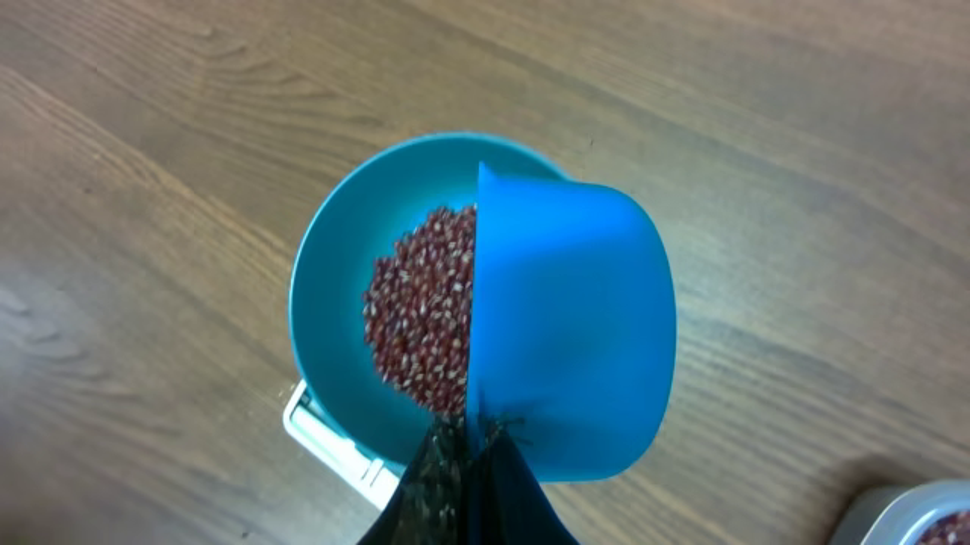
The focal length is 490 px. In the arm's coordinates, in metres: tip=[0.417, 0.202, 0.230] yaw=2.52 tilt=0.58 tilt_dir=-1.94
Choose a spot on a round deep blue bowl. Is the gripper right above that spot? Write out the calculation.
Round deep blue bowl: at (419, 176)
Where the gripper would land: (541, 369)
Offset right in the image ≈ -0.065 m
Offset up in the image ≈ 0.112 m
Image right, in the arm's axes = (cos(yaw), sin(yaw)) = (cos(2.52), sin(2.52)) = (-0.813, 0.582)
Image up, in the arm's axes = (-sin(yaw), cos(yaw)) = (-0.582, -0.813)
Move = offset right × image right + offset up × image up = -0.065 × (-0.813, 0.582) + 0.112 × (-0.582, -0.813) = (-0.012, -0.129) m
Target = tip + move = (0.417, 0.202) + (-0.012, -0.129) = (0.405, 0.073) m
Length of the move = √((-0.012)² + (-0.129)²) = 0.130 m
Lined up (within 0.02 m)? 0.130 ≥ 0.02, so no
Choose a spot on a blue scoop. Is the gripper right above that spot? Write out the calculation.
Blue scoop: at (573, 315)
Where the gripper would land: (541, 369)
Offset right in the image ≈ 0.019 m
Offset up in the image ≈ 0.027 m
Image right, in the arm's axes = (cos(yaw), sin(yaw)) = (cos(2.52), sin(2.52)) = (-0.813, 0.582)
Image up, in the arm's axes = (-sin(yaw), cos(yaw)) = (-0.582, -0.813)
Move = offset right × image right + offset up × image up = 0.019 × (-0.813, 0.582) + 0.027 × (-0.582, -0.813) = (-0.031, -0.011) m
Target = tip + move = (0.417, 0.202) + (-0.031, -0.011) = (0.386, 0.191) m
Length of the move = √((-0.031)² + (-0.011)²) = 0.033 m
Lined up (within 0.02 m)? 0.033 ≥ 0.02, so no
